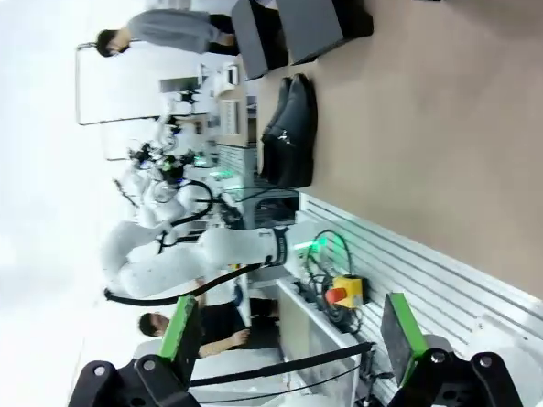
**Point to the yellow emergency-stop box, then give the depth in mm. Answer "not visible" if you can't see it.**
(345,294), 818 millimetres

